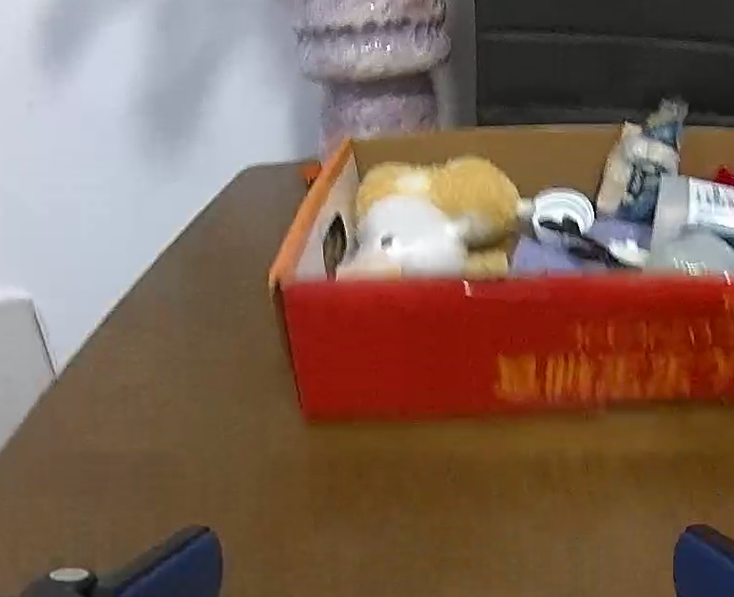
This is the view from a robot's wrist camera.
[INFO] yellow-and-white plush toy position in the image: (433,206)
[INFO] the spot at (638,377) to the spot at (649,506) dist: 6.0 cm.
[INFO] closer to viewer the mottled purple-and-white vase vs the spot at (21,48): The mottled purple-and-white vase.
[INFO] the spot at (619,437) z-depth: 28.1 cm.
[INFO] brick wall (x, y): Not found.
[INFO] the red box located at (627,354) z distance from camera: 27.7 cm.
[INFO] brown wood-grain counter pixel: (461,501)
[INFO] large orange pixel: Large orange not found.
